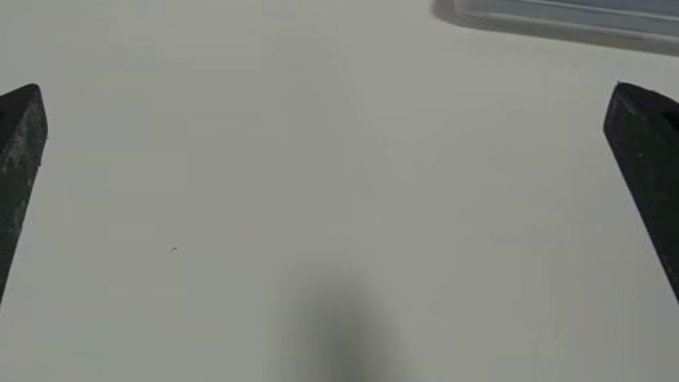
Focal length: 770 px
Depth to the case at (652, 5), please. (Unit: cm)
roughly 27.4 cm

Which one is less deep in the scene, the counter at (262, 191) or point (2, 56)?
the counter at (262, 191)

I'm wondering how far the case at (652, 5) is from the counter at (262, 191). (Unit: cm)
roughly 15.1 cm

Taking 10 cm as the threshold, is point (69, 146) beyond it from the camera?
yep

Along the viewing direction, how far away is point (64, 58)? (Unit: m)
roughly 0.280 m

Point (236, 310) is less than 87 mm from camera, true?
nope

